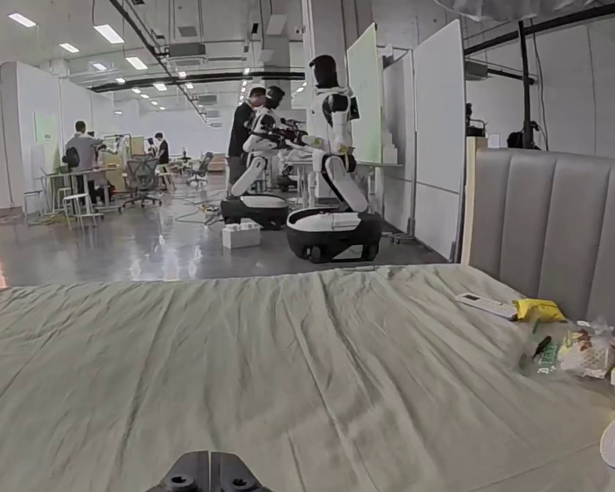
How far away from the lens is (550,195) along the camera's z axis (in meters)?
0.806

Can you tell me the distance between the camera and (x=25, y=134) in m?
5.392

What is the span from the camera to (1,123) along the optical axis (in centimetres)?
511.9

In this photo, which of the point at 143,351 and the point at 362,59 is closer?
the point at 143,351

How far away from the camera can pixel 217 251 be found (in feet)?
11.107

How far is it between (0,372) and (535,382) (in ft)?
2.831

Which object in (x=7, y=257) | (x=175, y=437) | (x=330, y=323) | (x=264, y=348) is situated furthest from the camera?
(x=7, y=257)

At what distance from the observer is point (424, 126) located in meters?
3.207

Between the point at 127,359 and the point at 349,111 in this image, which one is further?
the point at 349,111

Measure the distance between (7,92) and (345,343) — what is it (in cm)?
728.1

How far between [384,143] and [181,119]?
4217mm

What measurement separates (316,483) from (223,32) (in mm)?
8031

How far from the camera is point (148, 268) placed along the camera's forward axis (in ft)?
9.587

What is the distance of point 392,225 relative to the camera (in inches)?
160.76

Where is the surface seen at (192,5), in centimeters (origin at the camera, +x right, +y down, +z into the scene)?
(-193.8, -477.5, 657.3)

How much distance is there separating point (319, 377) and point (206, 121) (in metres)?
6.716

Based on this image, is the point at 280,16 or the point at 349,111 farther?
the point at 280,16

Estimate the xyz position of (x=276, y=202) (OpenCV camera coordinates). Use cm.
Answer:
(-31.1, -44.9, 403.9)

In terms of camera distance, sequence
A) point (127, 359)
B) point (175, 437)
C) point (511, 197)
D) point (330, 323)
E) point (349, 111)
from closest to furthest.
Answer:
point (175, 437), point (127, 359), point (330, 323), point (511, 197), point (349, 111)

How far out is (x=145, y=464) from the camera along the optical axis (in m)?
0.350

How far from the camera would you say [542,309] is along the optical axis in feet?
2.466

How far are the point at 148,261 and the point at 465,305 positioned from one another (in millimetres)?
2863

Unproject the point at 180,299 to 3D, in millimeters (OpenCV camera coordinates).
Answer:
(-286, 119, 848)
